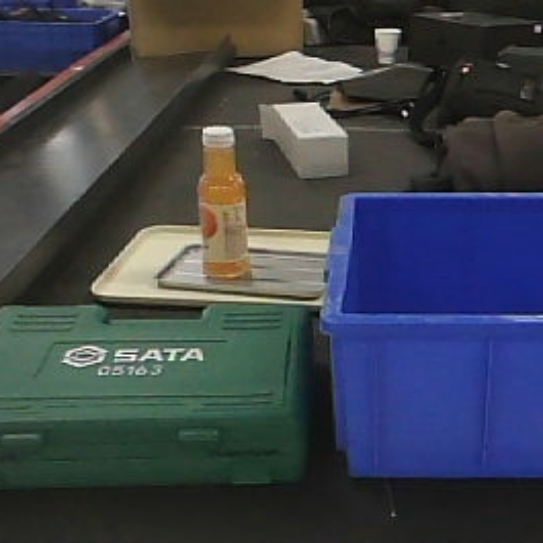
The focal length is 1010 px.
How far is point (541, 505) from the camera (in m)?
0.931
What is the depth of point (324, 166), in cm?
178.6
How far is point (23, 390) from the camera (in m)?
0.962
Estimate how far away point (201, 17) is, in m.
2.702
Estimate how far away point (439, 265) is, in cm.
118.7
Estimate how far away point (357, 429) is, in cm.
92.5
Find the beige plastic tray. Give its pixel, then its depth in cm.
(136, 275), 138.0 cm
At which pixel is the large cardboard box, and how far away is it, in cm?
(175, 9), 268.4 cm
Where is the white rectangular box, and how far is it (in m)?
(314, 146), 1.769 m
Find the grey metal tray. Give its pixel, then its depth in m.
(273, 271), 1.387 m
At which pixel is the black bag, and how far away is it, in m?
(519, 78), 2.120 m
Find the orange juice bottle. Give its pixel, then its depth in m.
(222, 205), 1.317 m
